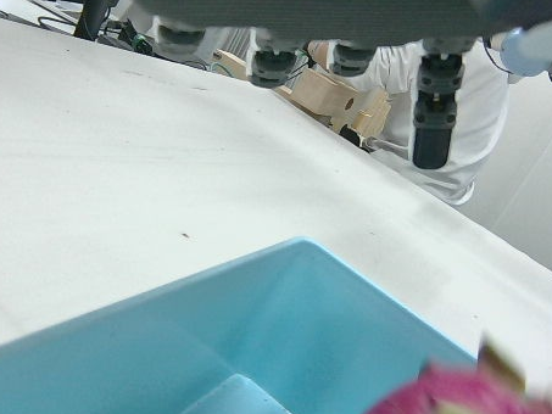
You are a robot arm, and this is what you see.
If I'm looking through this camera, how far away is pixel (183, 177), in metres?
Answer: 0.623 metres
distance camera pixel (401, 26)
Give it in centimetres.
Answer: 9.5 centimetres
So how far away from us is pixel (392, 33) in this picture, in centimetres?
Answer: 9.7 centimetres
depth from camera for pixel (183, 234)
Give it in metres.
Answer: 0.508 metres
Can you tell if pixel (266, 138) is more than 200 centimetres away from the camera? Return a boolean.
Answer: false
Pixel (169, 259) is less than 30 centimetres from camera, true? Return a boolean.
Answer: false
